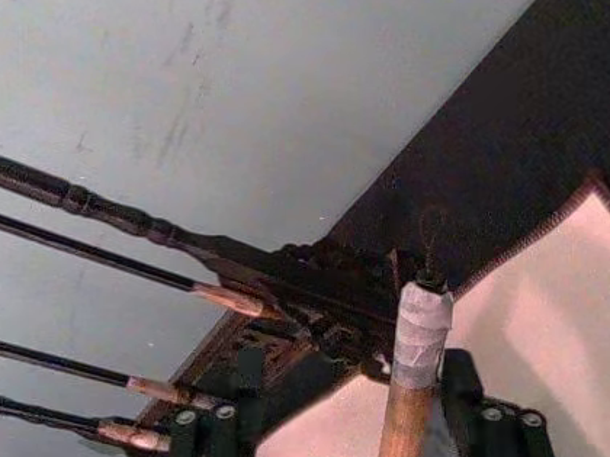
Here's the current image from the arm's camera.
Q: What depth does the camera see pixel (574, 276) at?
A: 0.248 meters
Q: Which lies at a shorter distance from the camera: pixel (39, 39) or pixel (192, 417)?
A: Pixel (192, 417)
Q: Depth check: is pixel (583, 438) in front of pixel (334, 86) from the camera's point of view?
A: Yes
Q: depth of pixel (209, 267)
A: 0.288 meters
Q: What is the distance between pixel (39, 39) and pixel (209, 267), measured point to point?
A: 0.213 meters
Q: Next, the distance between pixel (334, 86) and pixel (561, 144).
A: 0.171 meters
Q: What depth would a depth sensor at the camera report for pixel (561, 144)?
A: 0.282 meters
